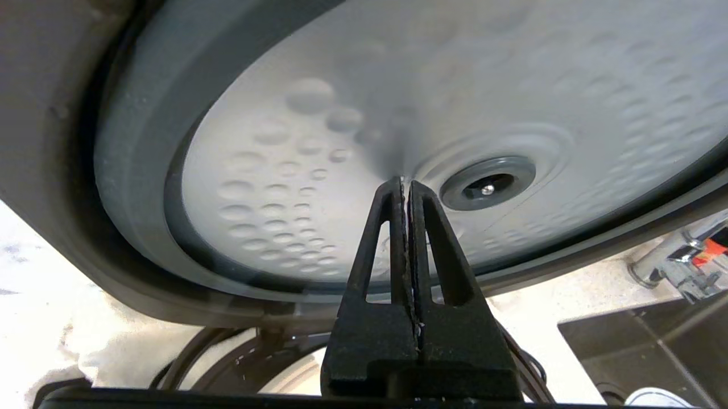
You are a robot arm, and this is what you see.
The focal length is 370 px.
camera depth of the surface at column 650, row 215 ... 192 mm.
line length the surface at column 482, row 150 to the surface at column 650, row 215 ... 125 mm.
the surface at column 547, row 144 camera distance ... 137 mm.
the surface at column 620, row 175 depth estimate ... 167 mm.
estimated depth of the surface at column 667, row 184 ... 182 mm.
Distance (the surface at column 620, row 175, the surface at column 476, row 231) ... 69 mm.
depth at the surface at column 482, row 150 ... 132 mm.
farther object (the surface at column 476, row 231 | the surface at column 691, row 100) ... The surface at column 476, row 231.
